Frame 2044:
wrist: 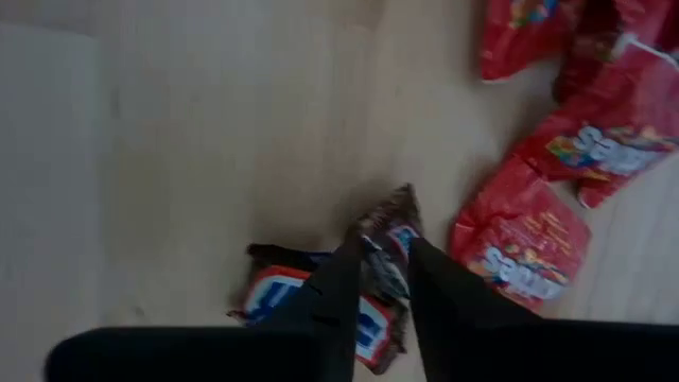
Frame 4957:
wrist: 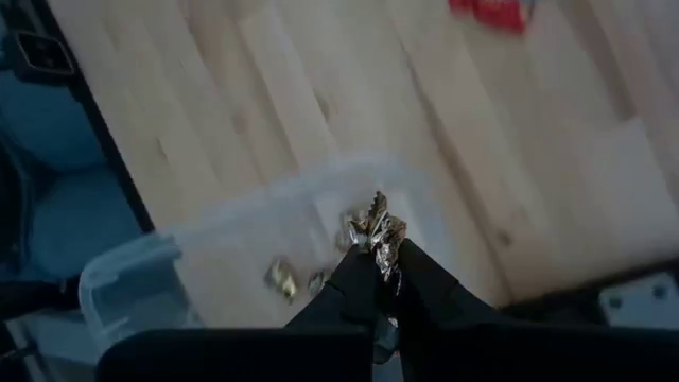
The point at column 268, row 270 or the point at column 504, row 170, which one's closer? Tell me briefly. The point at column 504, row 170, I think.
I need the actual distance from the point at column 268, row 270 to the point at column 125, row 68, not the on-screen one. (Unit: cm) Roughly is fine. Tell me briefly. Around 27 centimetres, point to point.
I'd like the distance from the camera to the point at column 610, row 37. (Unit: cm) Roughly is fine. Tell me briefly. Maybe 26 centimetres.
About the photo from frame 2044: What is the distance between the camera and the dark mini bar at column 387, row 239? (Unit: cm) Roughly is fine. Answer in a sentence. The camera is 13 centimetres from the dark mini bar at column 387, row 239.
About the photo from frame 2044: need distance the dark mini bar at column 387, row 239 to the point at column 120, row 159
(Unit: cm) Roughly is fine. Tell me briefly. Best guess: 10 centimetres.
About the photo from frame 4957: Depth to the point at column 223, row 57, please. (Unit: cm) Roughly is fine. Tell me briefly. Estimated at 35 centimetres.
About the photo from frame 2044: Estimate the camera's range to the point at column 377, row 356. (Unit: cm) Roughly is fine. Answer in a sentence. It's roughly 14 centimetres from the lens.
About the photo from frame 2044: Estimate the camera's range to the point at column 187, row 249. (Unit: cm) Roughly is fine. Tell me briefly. Around 13 centimetres.
